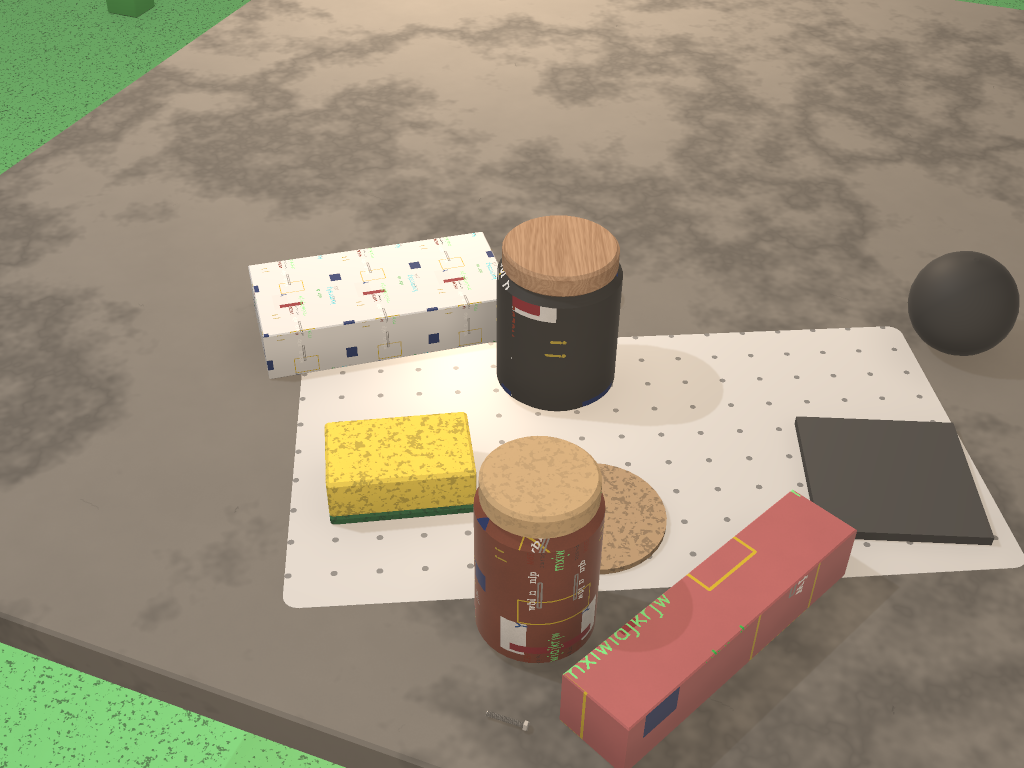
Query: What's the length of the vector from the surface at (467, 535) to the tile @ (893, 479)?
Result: 10.4 inches
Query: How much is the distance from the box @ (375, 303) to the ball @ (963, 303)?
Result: 15.4 inches
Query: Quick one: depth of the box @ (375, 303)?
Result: 31.9 inches
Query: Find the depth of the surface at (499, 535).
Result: 22.5 inches
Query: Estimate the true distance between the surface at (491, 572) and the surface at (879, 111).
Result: 28.7 inches
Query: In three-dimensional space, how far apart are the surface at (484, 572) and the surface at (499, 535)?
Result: 1.3 inches
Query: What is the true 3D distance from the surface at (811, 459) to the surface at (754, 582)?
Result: 5.7 inches
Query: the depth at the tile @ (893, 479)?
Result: 28.6 inches
